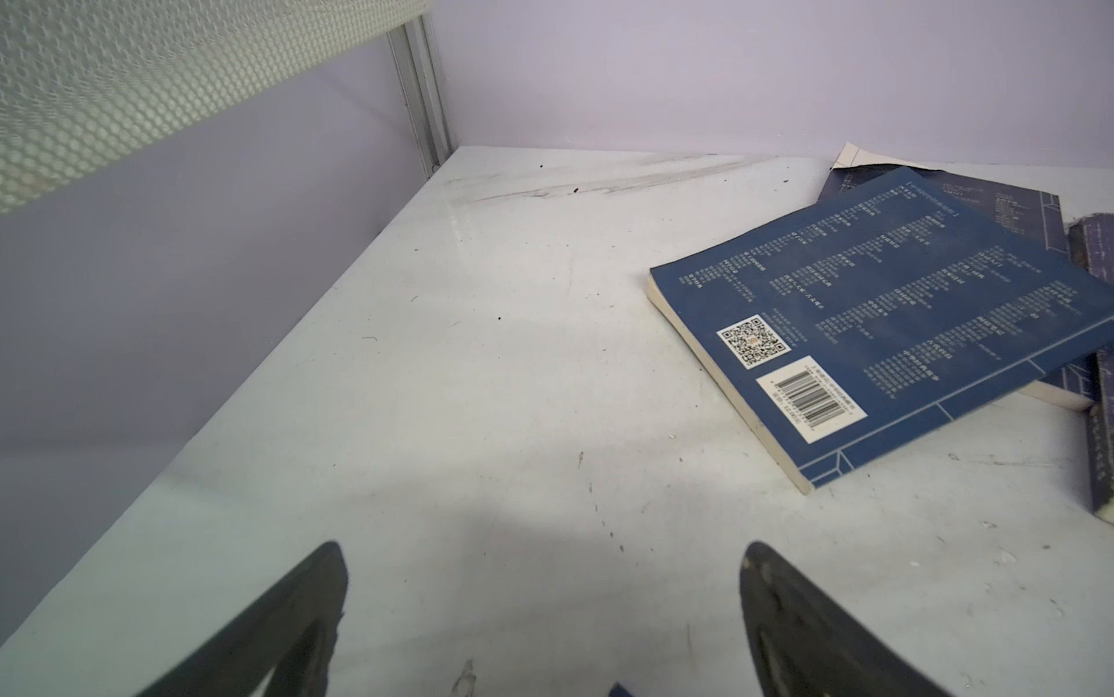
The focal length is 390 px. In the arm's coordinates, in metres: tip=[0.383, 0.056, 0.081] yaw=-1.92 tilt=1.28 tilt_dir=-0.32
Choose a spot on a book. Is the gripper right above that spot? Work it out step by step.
Book: pixel (879, 311)
Going straight down, the gripper lands at: (561, 637)
Error right in the picture ≈ 0.164 m
Error up in the picture ≈ 0.115 m
Picture right, in the arm's axes = (cos(yaw), sin(yaw)) = (cos(-1.92), sin(-1.92)) = (-0.342, -0.940)
Picture up, in the arm's axes = (-sin(yaw), cos(yaw)) = (0.940, -0.342)
Move = error right × picture right + error up × picture up = 0.164 × (-0.342, -0.940) + 0.115 × (0.940, -0.342) = (0.052, -0.193) m
Target = tip + move = (0.383, 0.056) + (0.052, -0.193) = (0.435, -0.137) m
Distance to move = √(0.052² + (-0.193)²) = 0.200 m
Lined up (within 0.02 m)? 0.200 ≥ 0.02, so no
